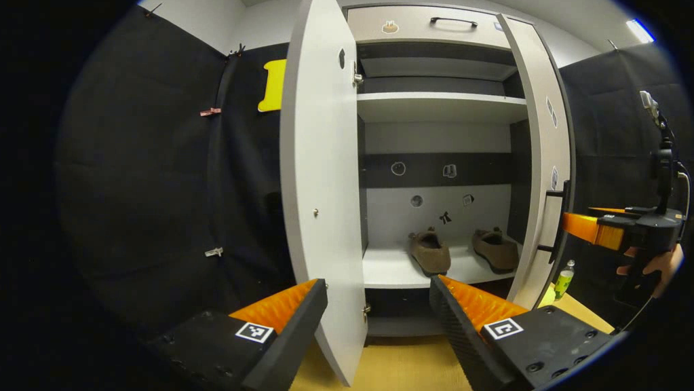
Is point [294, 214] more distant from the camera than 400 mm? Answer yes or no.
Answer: No.
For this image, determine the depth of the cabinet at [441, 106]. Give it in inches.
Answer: 17.0 in.
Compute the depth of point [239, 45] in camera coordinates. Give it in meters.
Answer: 0.883 m.
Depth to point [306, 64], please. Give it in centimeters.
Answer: 17.3 cm.
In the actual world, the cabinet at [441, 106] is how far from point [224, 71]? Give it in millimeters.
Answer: 1146 mm.
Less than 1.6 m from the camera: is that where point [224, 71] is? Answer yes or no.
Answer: Yes.
